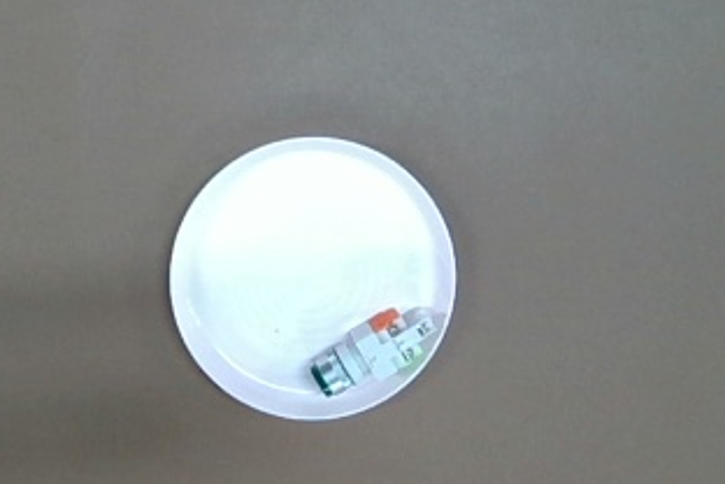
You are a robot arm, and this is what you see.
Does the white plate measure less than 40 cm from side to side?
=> yes
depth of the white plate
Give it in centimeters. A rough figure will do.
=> The depth of the white plate is 59 cm.
